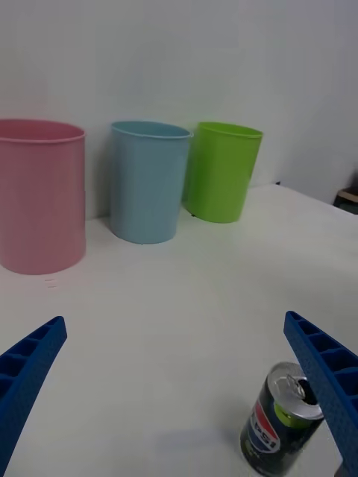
* **depth at the green bin at (x=220, y=166):** 27.0in
* **the light blue bin at (x=148, y=171) camera distance:** 21.4in
* **the light blue bin at (x=148, y=171) max extent:** 10.4in
* **the light blue bin at (x=148, y=171) breadth:** 5.7in
